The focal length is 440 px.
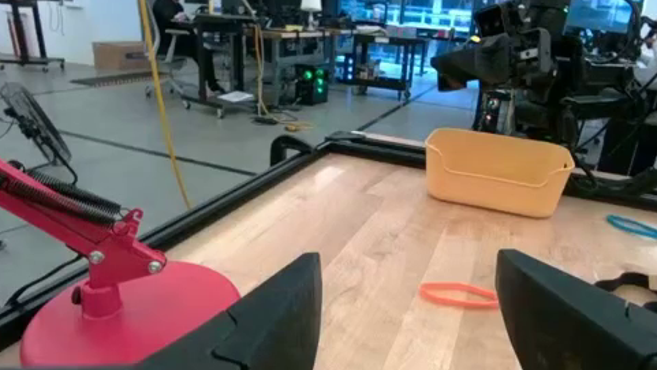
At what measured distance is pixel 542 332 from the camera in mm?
80

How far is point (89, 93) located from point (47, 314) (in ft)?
17.810

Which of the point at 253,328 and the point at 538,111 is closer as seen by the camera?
the point at 253,328

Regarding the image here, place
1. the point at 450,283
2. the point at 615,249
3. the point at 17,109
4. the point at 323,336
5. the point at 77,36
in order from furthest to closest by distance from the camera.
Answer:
the point at 77,36, the point at 17,109, the point at 615,249, the point at 450,283, the point at 323,336

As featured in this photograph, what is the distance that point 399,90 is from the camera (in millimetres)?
4937

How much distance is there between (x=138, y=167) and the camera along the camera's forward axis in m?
3.084

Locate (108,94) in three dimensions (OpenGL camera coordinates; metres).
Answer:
(-2.404, 0.991, -5.061)

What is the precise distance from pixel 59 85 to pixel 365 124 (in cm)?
350.9

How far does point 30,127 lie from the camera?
9.208ft

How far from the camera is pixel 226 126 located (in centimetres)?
424.0

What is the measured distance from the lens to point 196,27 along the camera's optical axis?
423.0cm

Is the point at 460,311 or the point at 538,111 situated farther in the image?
the point at 538,111

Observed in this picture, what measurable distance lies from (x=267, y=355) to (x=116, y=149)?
372.5cm

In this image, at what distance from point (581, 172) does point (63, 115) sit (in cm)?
451.5

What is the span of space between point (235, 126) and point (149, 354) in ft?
13.424

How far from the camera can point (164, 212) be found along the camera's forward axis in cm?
248.1

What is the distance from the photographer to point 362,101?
16.335 feet

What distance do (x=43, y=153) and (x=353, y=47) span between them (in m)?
3.103

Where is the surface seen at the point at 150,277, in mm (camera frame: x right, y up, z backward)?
(-145, -76, -374)

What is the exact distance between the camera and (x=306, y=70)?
15.709 ft

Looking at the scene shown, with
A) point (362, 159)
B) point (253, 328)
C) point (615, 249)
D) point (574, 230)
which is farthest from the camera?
point (362, 159)

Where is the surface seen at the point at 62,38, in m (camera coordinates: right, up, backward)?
(-3.031, 1.671, -5.298)

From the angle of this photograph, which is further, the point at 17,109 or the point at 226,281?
the point at 17,109
